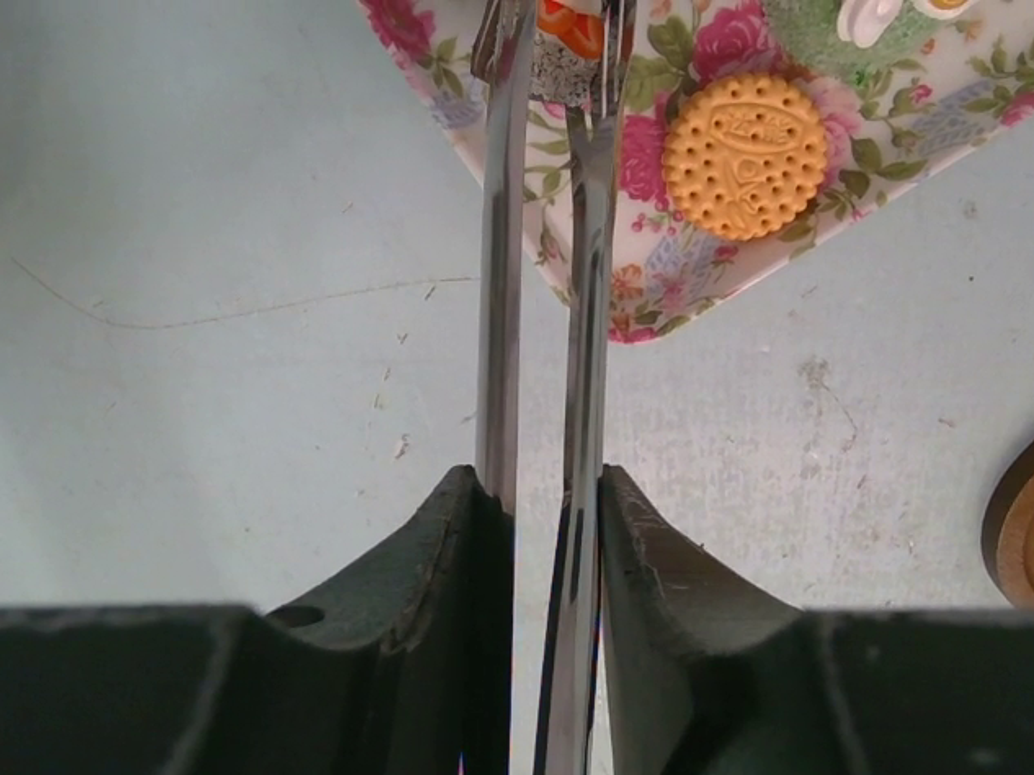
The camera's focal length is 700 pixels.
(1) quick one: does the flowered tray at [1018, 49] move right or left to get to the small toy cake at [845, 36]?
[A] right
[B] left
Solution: B
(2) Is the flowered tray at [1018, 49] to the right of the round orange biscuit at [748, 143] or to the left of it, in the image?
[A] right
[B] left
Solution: A
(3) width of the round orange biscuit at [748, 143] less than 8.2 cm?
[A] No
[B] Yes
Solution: B
